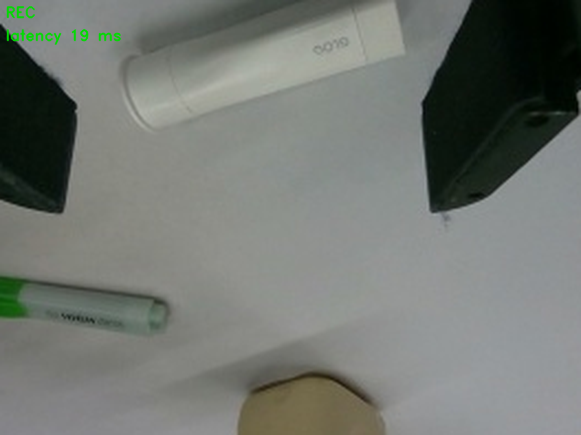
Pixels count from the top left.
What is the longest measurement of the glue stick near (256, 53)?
around 86 millimeters

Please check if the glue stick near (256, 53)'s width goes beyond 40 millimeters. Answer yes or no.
no

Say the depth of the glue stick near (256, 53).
around 139 millimeters

